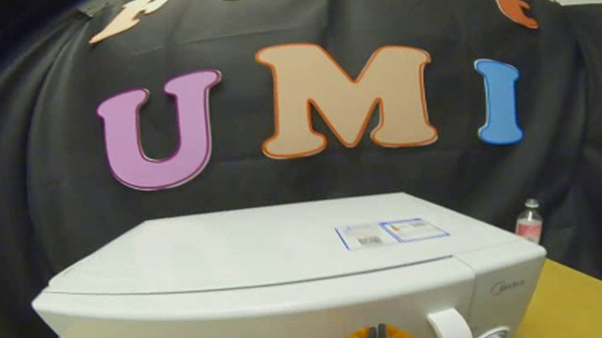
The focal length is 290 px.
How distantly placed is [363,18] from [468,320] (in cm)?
67.6

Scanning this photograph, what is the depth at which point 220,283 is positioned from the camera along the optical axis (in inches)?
6.81

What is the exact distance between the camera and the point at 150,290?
16.6cm

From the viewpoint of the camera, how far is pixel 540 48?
0.597 metres

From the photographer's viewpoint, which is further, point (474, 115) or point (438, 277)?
point (474, 115)

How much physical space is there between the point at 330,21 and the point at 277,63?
0.170 metres

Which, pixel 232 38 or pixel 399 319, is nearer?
pixel 399 319

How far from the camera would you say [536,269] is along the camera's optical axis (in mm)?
157

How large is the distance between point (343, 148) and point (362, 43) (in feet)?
0.899

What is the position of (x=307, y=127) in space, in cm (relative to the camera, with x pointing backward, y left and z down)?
(-57.9, -1.1, -9.4)

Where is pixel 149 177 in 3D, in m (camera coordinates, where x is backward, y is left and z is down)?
(-0.558, 0.325, 0.004)

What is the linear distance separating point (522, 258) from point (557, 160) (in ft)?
2.557

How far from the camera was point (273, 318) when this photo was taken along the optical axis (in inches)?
5.40

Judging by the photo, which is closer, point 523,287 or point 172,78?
point 523,287

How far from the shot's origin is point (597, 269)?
485 mm

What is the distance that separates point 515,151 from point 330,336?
76.2cm

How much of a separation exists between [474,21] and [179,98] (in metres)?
0.721

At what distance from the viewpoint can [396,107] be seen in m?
0.587

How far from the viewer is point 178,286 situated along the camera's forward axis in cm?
17.1

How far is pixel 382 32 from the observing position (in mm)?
577

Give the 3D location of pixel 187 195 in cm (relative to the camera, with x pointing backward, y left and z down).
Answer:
(-56.8, 23.8, 5.1)
